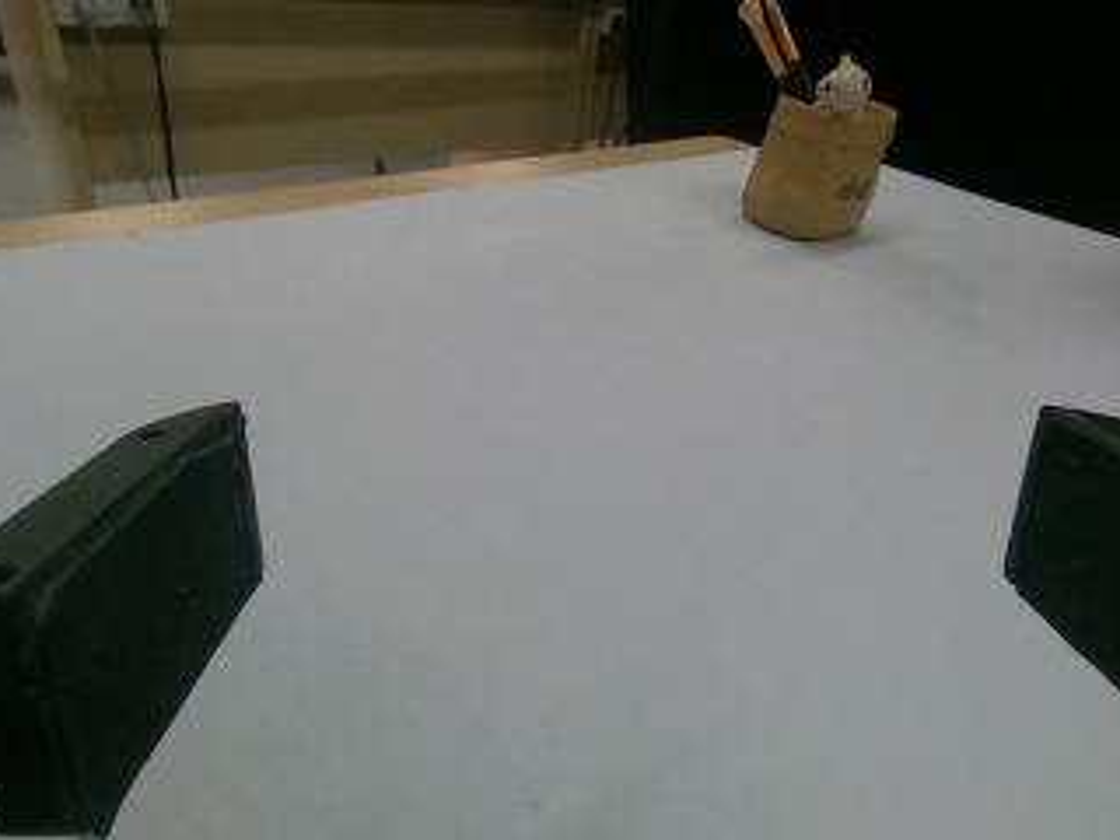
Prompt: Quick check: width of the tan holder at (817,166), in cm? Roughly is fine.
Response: 7cm

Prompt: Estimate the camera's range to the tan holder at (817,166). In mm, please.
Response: 453mm

